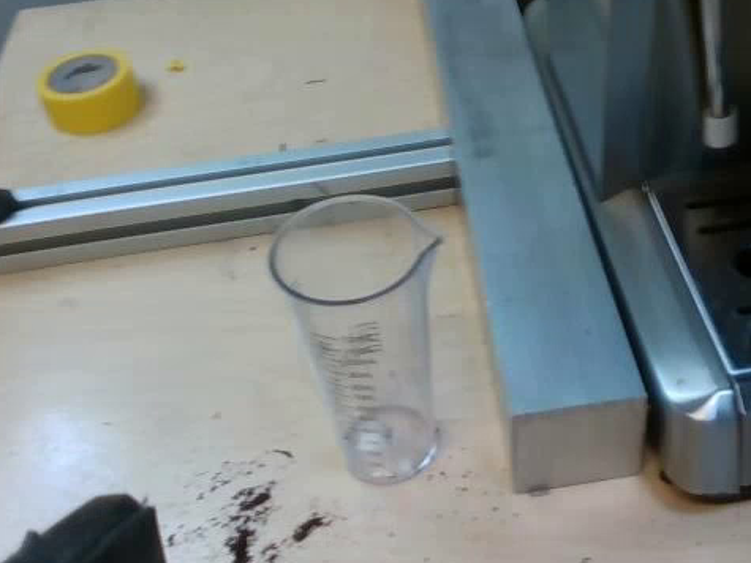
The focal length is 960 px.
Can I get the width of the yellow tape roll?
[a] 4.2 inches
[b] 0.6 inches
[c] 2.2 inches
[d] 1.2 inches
c

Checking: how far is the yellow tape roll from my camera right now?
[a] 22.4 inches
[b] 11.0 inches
a

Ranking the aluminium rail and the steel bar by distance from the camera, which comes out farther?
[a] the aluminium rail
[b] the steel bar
a

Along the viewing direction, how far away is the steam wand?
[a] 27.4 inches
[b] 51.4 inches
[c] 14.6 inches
c

